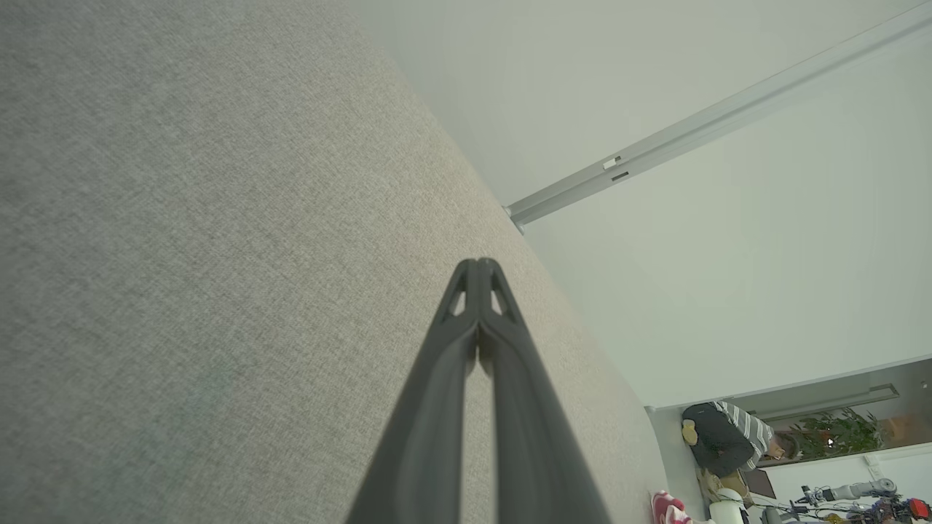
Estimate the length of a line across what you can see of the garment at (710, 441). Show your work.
Physical size ~ 38.5 cm
Edge pixels: (694, 455), (732, 423)
Size in the image = sqrt((732 - 694)**2 + (455 - 423)**2) = 50 px
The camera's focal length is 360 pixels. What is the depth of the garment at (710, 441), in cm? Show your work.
Distance from the camera = focal length * physical size / size in the image = 360 * 38.5 / 50 = 277.2 cm
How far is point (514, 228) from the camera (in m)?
0.43
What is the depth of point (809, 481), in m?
2.55
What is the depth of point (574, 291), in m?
0.94
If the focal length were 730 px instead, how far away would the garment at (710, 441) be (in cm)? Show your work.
Distance from the camera = focal length * physical size / size in the image = 730 * 38.5 / 50 = 562.1 cm
